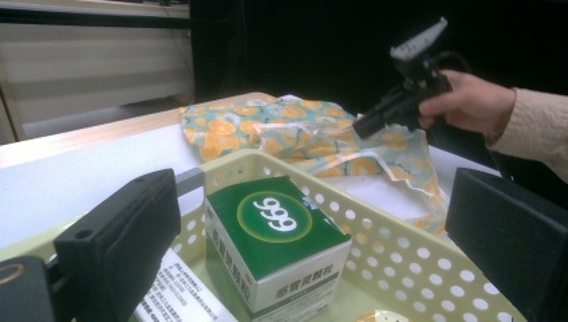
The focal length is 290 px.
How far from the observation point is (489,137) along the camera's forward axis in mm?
412

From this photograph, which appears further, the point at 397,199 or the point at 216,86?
the point at 216,86

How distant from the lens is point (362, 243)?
241 millimetres

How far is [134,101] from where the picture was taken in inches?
62.67

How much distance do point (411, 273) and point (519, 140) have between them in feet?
0.953

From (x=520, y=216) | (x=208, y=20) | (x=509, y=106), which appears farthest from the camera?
(x=208, y=20)

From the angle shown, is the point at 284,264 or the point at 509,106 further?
the point at 509,106

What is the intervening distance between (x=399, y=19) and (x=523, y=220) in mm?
936

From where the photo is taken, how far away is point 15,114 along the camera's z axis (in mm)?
1219

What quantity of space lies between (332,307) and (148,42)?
5.427ft

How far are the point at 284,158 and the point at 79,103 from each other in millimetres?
1402

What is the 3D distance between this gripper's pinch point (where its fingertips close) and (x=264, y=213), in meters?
0.101

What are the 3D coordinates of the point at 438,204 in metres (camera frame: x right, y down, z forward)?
(0.214, 0.061, 0.397)

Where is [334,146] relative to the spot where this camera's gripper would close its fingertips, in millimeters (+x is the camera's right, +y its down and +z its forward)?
(74, -29, 366)

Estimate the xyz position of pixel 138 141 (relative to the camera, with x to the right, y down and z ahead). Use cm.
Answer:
(-20.9, -2.7, 41.9)

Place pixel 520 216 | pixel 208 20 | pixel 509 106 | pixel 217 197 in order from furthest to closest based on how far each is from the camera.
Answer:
pixel 208 20, pixel 509 106, pixel 217 197, pixel 520 216

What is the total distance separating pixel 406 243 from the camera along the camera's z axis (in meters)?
0.218

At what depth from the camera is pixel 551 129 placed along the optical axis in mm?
362

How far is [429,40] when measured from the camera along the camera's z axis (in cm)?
37.4

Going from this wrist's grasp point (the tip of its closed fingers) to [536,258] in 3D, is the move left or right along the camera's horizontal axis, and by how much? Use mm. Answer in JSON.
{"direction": "right", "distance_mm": 46}

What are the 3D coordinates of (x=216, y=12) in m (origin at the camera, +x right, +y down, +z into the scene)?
(-0.313, -0.693, 1.354)

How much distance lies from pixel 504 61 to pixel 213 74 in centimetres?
125.3

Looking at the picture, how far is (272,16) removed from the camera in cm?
128.4

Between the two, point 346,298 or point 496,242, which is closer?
point 496,242

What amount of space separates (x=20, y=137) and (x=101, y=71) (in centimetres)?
44.6

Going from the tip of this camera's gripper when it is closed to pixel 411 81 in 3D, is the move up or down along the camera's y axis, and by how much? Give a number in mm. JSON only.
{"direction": "up", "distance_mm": 118}

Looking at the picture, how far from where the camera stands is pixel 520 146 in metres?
0.387
